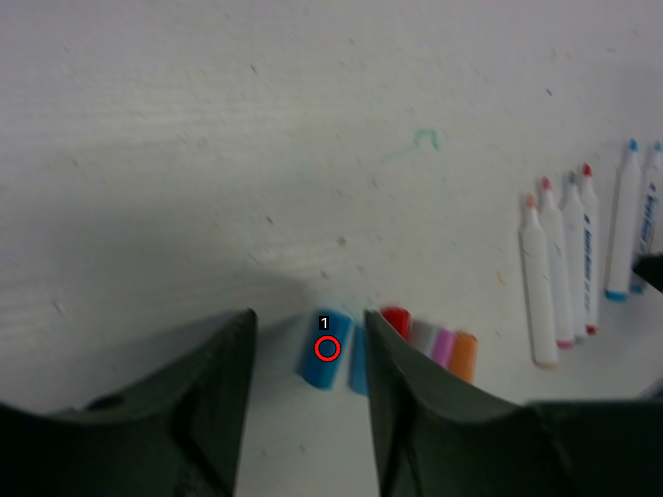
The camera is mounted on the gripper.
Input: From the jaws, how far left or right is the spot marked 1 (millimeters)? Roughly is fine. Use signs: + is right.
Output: +4
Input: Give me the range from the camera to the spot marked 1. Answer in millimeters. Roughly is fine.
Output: 166
